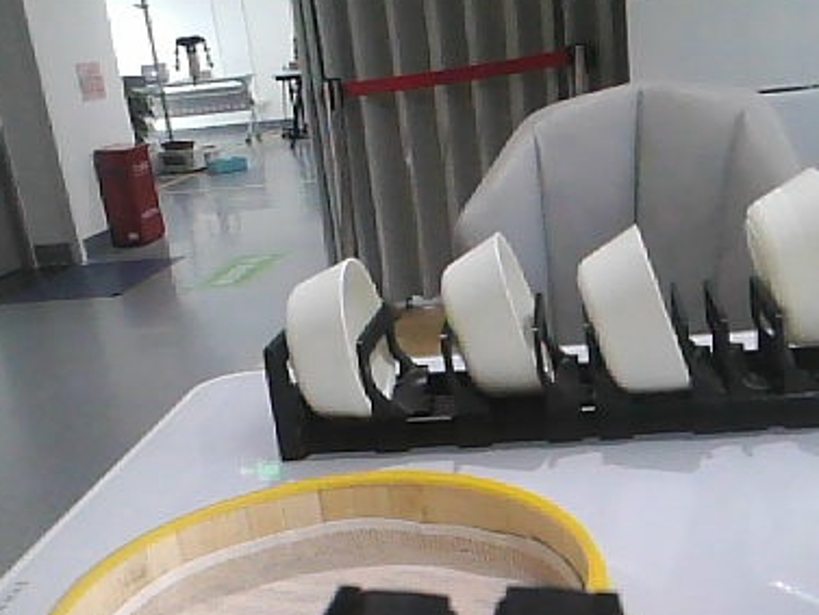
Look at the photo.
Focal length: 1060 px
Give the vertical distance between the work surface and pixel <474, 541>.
3.8 centimetres
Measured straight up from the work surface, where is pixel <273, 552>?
3.6 centimetres
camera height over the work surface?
26.4 centimetres
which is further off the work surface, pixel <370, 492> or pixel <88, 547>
pixel <370, 492>
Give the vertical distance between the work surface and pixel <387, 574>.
2.8 centimetres
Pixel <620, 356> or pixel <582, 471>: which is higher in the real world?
pixel <620, 356>
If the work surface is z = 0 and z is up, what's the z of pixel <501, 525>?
4.8 centimetres
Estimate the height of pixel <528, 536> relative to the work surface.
4.8 centimetres
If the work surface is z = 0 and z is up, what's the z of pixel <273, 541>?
4.1 centimetres
